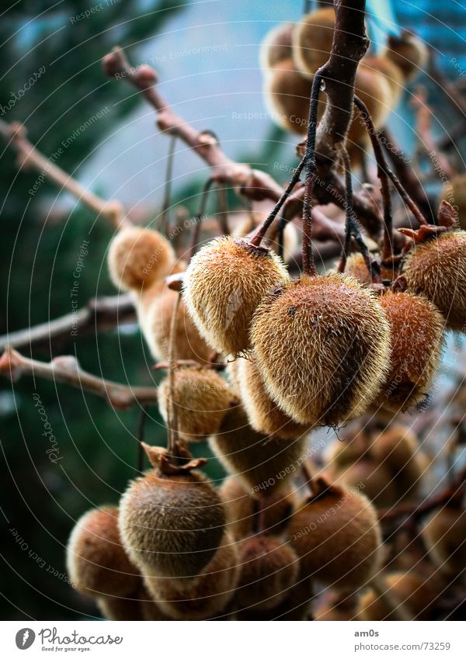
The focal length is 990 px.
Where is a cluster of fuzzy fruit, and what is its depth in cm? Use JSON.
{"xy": [314, 53], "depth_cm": 43.8}
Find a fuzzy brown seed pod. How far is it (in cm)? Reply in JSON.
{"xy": [322, 347], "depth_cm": 29.2}
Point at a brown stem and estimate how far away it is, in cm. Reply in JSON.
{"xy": [310, 178], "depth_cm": 30.6}
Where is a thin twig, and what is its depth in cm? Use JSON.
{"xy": [189, 135], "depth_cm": 45.6}
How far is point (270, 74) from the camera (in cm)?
47.6
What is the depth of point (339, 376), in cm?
29.3
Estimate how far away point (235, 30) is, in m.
0.470
